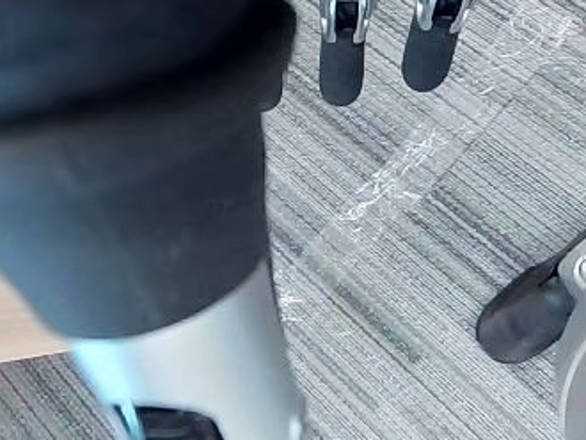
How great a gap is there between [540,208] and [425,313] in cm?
15.9

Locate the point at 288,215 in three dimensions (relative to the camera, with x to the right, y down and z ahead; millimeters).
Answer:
(-6, -5, 623)

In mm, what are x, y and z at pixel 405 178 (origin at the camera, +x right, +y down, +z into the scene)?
(123, -46, 594)

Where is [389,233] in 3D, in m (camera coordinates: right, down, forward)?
(0.105, 0.014, 0.590)

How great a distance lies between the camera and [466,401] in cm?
55.0

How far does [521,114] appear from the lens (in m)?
0.57

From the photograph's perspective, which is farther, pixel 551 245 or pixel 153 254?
pixel 551 245

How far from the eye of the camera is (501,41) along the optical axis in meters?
0.59

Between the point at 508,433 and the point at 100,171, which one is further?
the point at 508,433

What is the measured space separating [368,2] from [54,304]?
5.68 inches

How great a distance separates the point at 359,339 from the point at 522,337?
16.2 cm

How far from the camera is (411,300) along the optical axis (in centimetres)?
57.5

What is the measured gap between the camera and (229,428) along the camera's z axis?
6.0cm

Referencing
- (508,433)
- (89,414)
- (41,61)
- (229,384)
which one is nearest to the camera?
(41,61)

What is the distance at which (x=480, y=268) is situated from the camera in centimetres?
56.2

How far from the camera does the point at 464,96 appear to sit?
58.9cm

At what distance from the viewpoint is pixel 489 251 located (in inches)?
22.13

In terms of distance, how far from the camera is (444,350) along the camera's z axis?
0.56 metres

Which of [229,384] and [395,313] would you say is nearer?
[229,384]

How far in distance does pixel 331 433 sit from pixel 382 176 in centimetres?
28.6

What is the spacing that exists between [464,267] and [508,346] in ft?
0.29

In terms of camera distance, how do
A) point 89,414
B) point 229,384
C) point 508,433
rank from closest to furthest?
point 229,384
point 508,433
point 89,414

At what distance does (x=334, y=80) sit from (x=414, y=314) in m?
0.42
